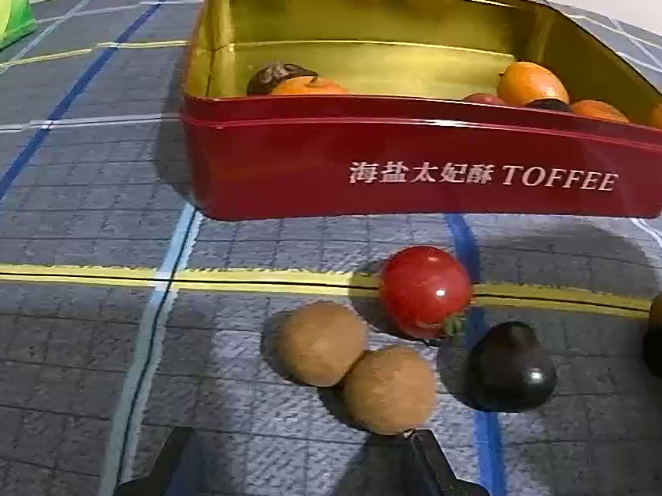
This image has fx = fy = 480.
How wide is the red tomato @ 425,287 where the fingers would close on it? Give it in inches. Number only. 1.1
Which sits in front relative to the camera, the orange @ 525,82 or the dark avocado-like fruit @ 512,375? dark avocado-like fruit
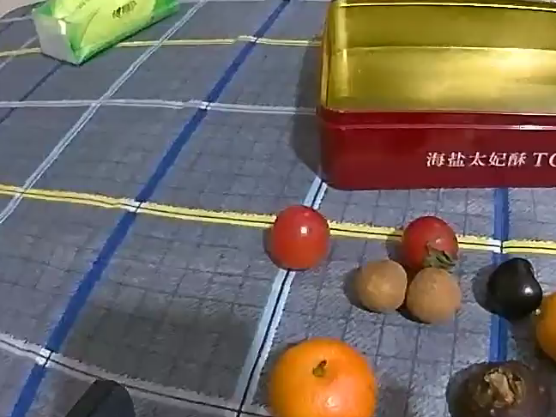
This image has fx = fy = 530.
How wide is the black fruit @ 513,287 where the fingers would close on it? Give it in inches. Number only. 0.9
